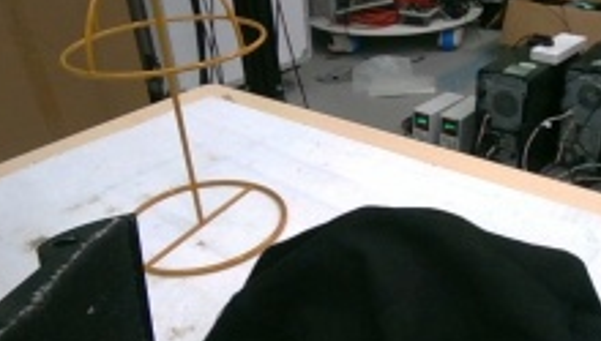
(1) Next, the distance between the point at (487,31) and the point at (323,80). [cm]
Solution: 112.5 centimetres
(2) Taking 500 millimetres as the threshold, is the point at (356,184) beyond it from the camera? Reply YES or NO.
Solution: YES
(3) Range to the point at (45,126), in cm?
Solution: 214.6 centimetres
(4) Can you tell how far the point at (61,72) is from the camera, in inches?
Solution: 83.5 inches
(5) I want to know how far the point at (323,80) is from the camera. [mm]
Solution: 2873 millimetres
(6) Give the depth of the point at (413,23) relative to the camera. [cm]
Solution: 309.8 centimetres
